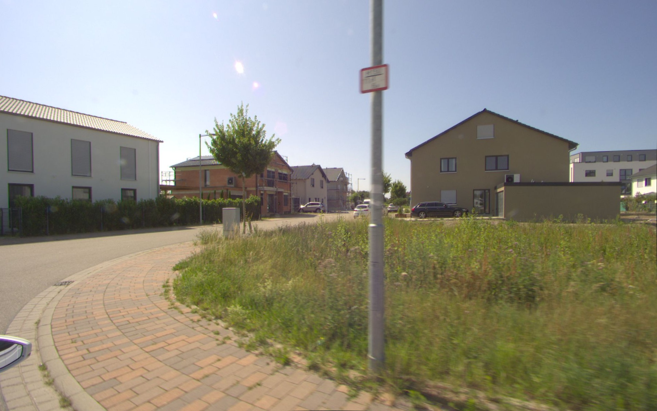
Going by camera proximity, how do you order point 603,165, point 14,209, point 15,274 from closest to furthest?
point 15,274
point 14,209
point 603,165

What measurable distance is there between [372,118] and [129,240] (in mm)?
15477

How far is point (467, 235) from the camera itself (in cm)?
1260

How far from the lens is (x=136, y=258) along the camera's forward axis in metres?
10.7

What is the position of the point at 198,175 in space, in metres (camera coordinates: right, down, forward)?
(-15.92, -4.27, 41.12)

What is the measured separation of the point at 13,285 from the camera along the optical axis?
22.9 ft

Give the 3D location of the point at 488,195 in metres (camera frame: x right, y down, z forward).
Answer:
(14.47, -1.47, 30.55)

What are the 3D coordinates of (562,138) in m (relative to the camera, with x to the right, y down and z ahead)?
(19.45, -5.86, 27.94)

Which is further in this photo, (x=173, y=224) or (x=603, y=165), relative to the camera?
(x=603, y=165)

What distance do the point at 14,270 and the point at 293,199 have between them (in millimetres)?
39695

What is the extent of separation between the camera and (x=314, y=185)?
185 feet

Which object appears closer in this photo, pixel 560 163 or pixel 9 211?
pixel 9 211

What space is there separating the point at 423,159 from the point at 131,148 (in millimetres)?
24275

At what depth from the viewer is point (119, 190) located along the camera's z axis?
22.3m

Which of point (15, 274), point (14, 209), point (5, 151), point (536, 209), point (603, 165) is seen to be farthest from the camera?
point (603, 165)

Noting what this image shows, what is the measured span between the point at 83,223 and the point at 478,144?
3002 centimetres

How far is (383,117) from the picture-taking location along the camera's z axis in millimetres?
2854

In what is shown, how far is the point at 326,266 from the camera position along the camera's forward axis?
7882mm

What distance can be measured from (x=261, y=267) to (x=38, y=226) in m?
16.0

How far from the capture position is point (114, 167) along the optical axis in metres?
21.9

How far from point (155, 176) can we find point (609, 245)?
2592cm

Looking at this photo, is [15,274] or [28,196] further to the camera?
[28,196]

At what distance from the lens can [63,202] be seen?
56.4 ft
